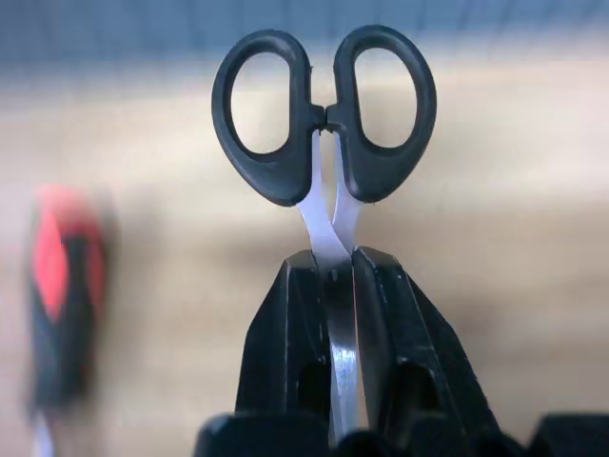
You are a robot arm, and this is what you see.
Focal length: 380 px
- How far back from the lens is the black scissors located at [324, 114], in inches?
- Looks like 3.7 in.
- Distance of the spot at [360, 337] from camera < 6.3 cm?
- Nope.
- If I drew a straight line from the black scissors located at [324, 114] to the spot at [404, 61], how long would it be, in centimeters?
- Estimated: 2.9 cm.
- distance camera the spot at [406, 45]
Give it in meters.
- Looks like 0.099 m.
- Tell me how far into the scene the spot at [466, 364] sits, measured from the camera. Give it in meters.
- The depth is 0.065 m.
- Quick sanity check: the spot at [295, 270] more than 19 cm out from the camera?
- Nope.
